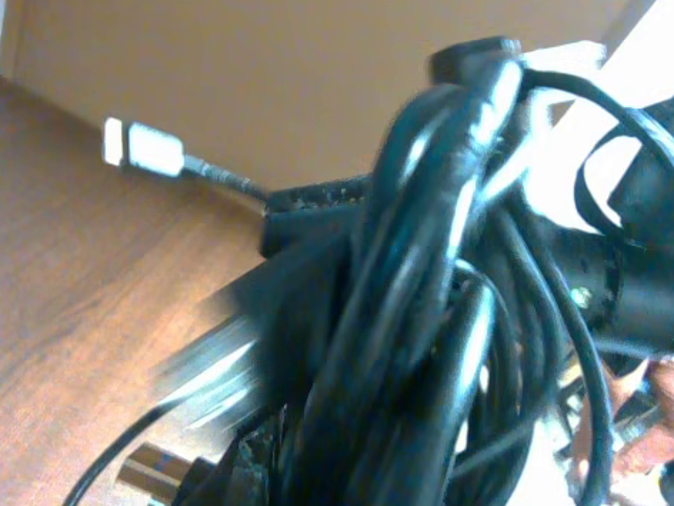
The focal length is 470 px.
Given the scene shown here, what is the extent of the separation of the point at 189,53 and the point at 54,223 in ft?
1.17

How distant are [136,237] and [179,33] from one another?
13.75 inches

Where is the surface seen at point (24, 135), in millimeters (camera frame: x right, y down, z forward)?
(-474, -179, 689)

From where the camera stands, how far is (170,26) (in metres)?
0.73

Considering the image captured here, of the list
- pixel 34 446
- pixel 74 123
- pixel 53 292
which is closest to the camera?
pixel 34 446

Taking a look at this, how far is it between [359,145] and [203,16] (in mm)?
318

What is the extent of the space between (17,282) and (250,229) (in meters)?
0.37

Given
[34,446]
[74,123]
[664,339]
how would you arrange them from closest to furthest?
[664,339], [34,446], [74,123]

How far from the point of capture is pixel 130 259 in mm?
591

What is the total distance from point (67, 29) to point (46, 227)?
39.6 cm

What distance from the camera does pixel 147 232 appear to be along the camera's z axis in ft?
2.14

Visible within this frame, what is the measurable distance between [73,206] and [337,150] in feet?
1.36

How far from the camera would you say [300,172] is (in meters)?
0.82

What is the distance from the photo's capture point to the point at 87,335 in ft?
1.55

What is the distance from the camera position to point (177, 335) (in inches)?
20.94

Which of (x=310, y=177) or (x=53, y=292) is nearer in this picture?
(x=53, y=292)

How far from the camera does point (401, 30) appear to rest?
70.2cm

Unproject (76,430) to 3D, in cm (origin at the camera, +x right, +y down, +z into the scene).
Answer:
(-22.5, 15.3, 39.3)

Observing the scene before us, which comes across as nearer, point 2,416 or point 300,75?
point 2,416

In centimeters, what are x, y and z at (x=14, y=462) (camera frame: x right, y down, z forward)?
(-25.0, 16.2, 35.1)

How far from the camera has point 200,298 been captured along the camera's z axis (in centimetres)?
59.9

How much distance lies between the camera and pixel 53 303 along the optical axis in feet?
1.58

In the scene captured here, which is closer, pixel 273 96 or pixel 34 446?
pixel 34 446
